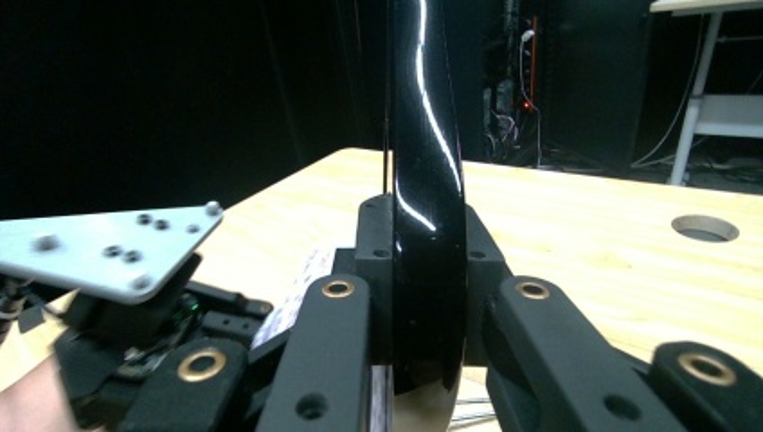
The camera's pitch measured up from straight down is 62 degrees.
